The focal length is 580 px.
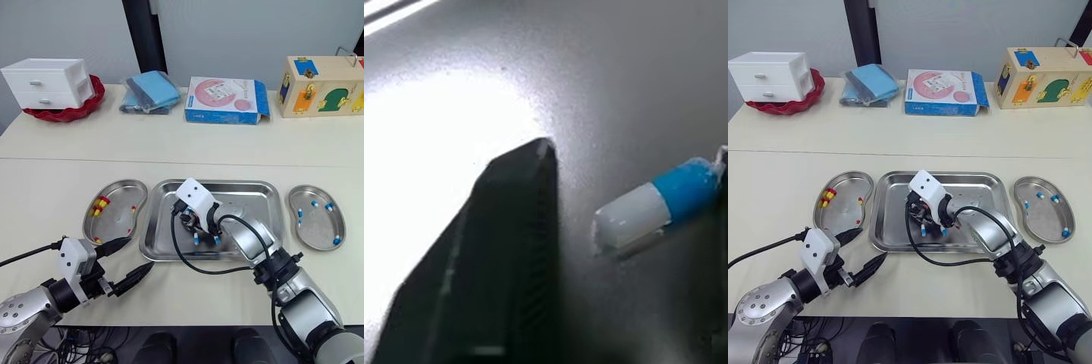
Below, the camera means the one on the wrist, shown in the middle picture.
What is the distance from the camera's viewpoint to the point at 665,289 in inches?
3.85

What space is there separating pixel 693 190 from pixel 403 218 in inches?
1.98

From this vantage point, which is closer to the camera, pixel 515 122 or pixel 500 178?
pixel 500 178

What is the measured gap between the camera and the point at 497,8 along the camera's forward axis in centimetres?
11.6

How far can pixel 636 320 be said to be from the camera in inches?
3.80

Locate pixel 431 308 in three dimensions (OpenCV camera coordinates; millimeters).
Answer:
(-12, 13, 64)

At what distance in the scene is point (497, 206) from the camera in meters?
0.08

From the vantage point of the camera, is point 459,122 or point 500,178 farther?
point 459,122

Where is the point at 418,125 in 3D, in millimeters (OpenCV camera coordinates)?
(-24, -11, 108)

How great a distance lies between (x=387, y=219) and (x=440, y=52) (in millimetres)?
34

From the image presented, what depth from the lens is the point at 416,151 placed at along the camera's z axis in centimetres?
10.6

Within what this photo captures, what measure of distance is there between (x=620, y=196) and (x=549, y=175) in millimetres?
17

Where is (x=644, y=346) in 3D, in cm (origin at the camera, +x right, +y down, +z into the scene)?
(1.6, 2.6, 9.5)

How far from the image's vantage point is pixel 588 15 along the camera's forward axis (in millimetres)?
116

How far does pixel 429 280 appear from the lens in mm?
67

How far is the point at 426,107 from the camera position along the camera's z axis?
10.9 centimetres

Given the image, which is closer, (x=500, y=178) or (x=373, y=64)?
(x=500, y=178)

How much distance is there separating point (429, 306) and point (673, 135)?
60 millimetres

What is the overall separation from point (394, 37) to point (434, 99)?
1.6cm

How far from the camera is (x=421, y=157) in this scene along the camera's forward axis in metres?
0.11
